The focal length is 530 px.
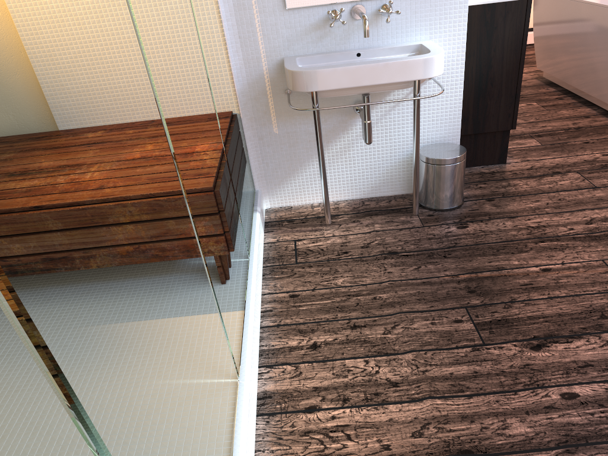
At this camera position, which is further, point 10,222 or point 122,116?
point 122,116

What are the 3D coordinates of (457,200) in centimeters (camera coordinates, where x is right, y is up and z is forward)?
(74, 23, 254)

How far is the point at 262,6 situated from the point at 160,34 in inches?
49.2

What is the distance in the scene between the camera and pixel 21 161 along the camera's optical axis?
0.51 meters

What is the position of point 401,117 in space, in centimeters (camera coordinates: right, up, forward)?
(47, 63, 253)

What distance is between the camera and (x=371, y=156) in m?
2.64

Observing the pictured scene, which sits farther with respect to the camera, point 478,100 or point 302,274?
point 478,100

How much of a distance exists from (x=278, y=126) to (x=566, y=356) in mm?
1587

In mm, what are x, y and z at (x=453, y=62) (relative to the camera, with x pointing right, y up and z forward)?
(683, 852, 2398)

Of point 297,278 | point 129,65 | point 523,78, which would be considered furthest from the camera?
point 523,78

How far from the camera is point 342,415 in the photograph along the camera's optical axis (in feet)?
5.14

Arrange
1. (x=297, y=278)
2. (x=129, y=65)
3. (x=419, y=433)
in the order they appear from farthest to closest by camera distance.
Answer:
(x=297, y=278) > (x=419, y=433) > (x=129, y=65)

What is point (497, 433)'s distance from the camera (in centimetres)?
146

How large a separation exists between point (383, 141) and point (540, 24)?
2.45 meters

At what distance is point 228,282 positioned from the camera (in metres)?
1.55

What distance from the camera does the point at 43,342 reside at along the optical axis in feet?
1.68

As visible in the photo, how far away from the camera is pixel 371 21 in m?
2.29

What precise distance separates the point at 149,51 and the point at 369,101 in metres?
1.32

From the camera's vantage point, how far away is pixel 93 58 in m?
0.73

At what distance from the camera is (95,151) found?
0.70 meters

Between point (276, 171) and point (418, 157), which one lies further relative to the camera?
point (276, 171)

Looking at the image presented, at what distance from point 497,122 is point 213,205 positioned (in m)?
1.94

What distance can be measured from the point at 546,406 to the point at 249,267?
113 centimetres
